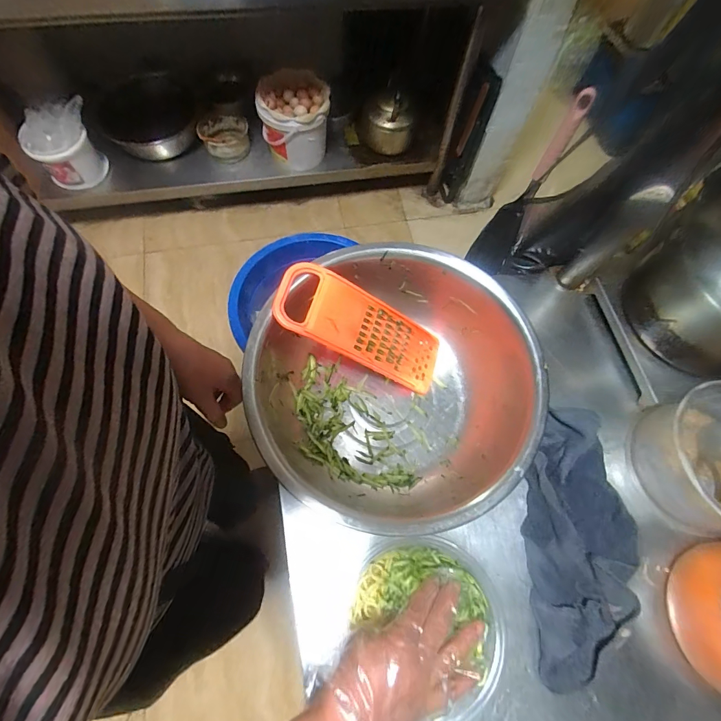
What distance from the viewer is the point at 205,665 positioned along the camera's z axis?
104.4 centimetres

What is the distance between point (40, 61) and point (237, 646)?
2.300 meters

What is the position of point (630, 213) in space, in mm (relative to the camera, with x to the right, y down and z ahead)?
(360, -196, 513)

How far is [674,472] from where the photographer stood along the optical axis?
0.465m

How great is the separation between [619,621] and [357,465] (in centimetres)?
34.1

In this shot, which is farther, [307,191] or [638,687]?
[307,191]

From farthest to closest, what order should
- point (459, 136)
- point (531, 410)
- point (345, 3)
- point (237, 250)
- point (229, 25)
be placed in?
1. point (237, 250)
2. point (459, 136)
3. point (229, 25)
4. point (345, 3)
5. point (531, 410)

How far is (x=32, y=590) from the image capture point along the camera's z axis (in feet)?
0.580

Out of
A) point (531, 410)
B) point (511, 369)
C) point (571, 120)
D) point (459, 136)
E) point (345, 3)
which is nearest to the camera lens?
point (531, 410)

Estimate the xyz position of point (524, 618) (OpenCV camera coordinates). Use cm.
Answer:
(19.2, 30.2, 45.1)

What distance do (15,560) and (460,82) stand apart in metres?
1.672

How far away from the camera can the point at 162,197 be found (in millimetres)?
1570

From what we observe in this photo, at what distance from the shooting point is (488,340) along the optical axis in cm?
52.2

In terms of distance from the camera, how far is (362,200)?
1746 millimetres

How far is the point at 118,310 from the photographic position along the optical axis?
256 millimetres

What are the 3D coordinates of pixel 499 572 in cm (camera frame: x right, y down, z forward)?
(16.7, 25.4, 46.3)

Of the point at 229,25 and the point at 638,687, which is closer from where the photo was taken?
the point at 638,687

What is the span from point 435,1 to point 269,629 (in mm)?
1774

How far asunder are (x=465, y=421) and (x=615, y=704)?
352 millimetres

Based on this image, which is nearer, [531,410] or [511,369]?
[531,410]

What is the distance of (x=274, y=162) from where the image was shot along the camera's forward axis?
1.559 m

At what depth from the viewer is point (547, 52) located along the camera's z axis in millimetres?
1133

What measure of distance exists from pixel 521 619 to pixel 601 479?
19.9cm
